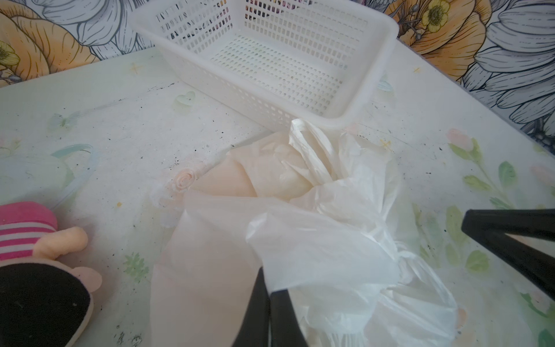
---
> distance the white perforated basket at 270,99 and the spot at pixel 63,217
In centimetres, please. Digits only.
30.3
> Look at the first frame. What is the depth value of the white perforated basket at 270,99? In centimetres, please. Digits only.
21.7
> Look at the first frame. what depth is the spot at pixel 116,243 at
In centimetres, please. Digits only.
24.2
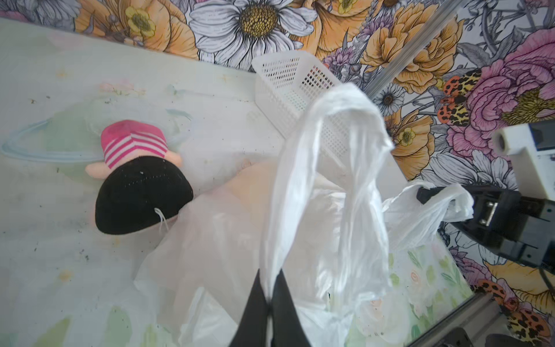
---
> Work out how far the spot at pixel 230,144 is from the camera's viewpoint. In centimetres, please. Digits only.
44.7
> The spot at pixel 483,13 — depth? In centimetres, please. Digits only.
55.7
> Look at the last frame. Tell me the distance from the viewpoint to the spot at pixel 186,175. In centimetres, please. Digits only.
37.0
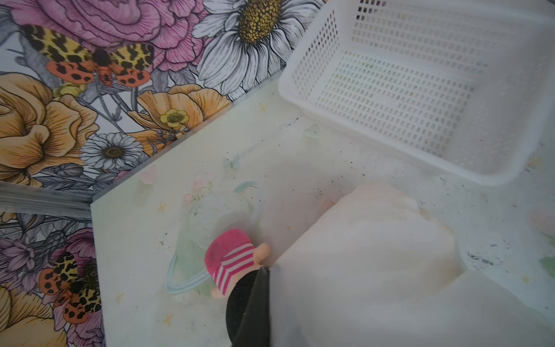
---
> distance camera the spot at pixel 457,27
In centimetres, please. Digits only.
33.0
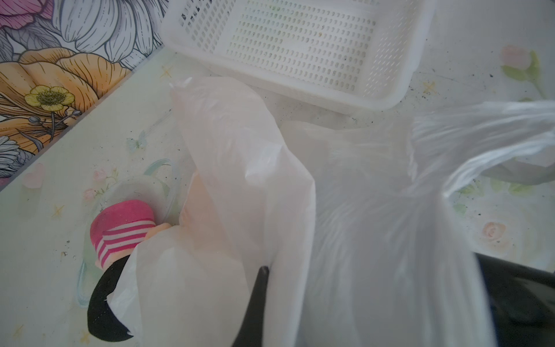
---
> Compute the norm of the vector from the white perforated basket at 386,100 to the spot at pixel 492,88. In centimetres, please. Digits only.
24.8
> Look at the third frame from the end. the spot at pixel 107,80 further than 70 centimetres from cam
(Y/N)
N.
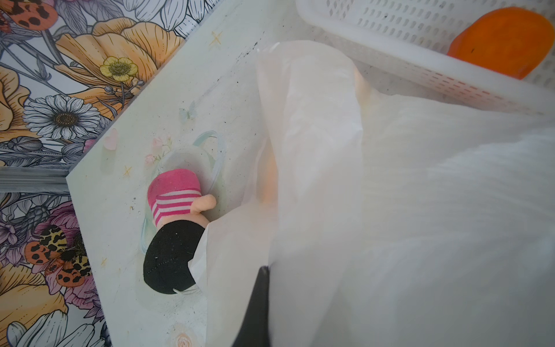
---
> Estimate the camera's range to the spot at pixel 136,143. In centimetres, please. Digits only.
43.2
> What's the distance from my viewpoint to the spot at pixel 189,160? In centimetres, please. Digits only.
37.8
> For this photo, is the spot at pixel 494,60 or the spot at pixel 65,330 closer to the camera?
spot at pixel 494,60
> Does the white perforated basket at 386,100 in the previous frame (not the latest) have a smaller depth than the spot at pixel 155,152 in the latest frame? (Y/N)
Y.
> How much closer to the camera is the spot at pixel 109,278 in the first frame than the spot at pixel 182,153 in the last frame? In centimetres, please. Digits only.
16.0
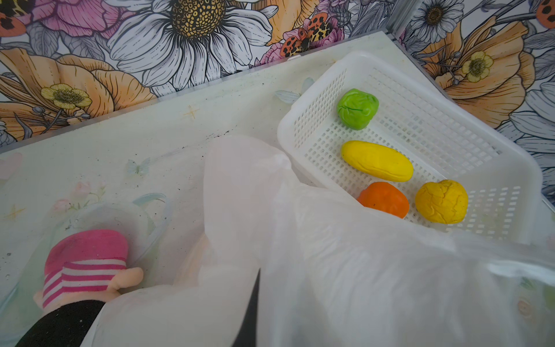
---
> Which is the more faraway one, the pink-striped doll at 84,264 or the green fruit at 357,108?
green fruit
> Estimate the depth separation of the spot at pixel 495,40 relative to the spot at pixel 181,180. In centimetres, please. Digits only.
7.0
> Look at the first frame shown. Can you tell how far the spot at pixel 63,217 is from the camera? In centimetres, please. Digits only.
25.4
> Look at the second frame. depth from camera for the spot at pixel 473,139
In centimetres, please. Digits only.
58.2
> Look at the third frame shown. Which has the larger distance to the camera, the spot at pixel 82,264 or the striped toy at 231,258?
spot at pixel 82,264
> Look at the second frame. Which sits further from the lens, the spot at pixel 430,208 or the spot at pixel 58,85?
spot at pixel 58,85
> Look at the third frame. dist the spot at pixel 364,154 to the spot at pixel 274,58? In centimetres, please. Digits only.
30.3
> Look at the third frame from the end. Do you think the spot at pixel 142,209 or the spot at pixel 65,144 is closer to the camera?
spot at pixel 142,209
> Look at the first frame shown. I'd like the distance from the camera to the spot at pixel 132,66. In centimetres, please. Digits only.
39.0
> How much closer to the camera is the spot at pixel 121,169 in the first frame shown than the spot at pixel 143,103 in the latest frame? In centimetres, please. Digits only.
14.8
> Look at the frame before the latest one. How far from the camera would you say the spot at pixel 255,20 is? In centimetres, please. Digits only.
35.3
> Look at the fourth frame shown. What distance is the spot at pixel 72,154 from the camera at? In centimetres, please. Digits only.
39.7
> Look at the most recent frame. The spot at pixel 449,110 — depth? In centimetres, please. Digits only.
33.6
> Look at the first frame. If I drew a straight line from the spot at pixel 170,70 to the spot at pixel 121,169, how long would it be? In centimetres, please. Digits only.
21.2
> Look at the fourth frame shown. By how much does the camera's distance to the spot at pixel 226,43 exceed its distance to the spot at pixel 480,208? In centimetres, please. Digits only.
9.6
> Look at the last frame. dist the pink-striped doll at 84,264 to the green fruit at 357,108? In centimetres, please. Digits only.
47.8
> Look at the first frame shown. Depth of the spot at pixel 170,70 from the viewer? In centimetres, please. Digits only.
39.1
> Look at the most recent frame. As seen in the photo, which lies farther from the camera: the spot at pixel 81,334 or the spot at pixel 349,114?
spot at pixel 349,114
